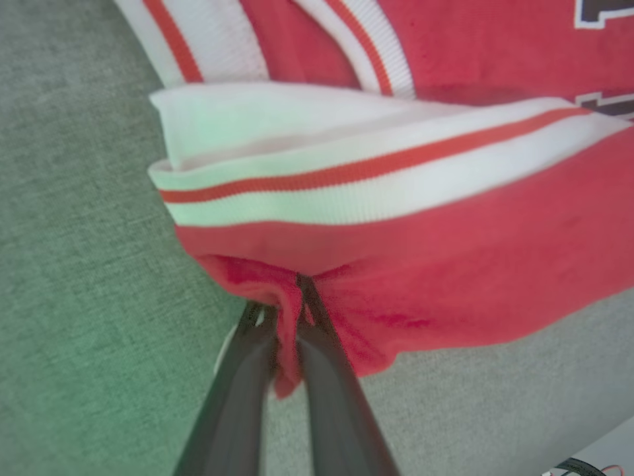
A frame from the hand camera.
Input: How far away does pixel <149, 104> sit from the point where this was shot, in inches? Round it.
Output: Around 3 in
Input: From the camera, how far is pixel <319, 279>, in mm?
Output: Around 95 mm
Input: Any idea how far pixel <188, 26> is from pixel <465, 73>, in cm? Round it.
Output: Around 8 cm
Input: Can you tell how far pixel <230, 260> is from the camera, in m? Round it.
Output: Around 0.09 m
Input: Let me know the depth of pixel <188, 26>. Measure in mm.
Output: Around 69 mm
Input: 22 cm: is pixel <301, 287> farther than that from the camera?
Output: No
